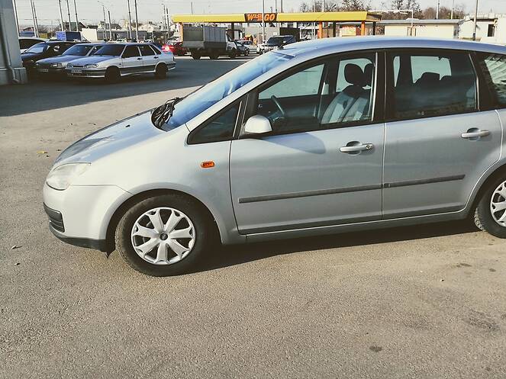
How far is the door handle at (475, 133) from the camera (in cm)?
345.4
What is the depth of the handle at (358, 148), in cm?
325.1
